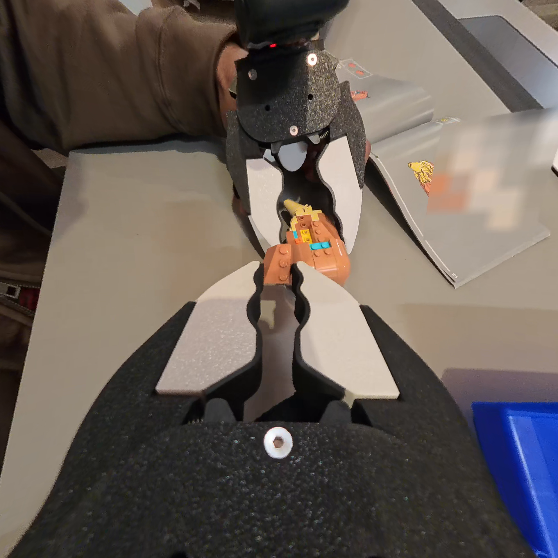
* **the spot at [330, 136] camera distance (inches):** 7
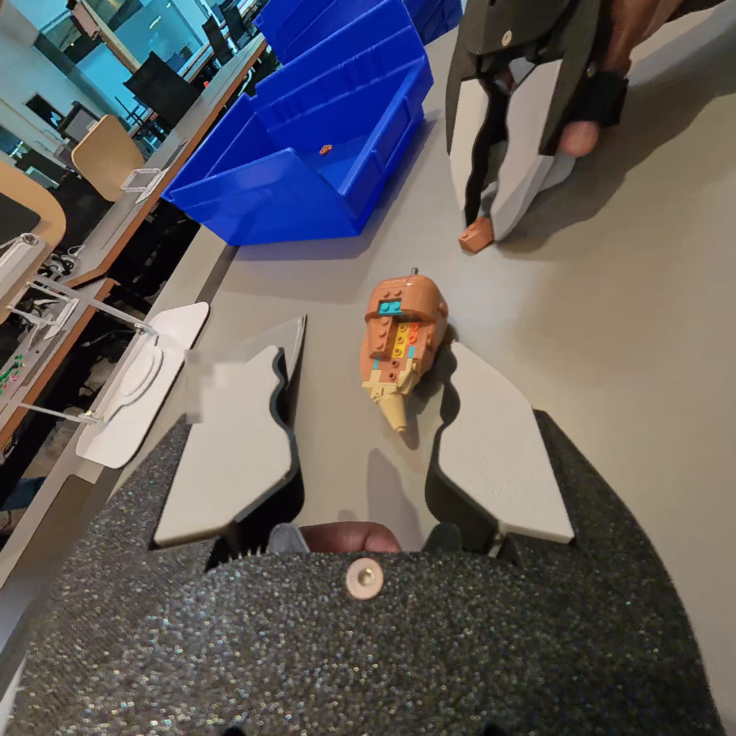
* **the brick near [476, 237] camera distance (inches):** 9
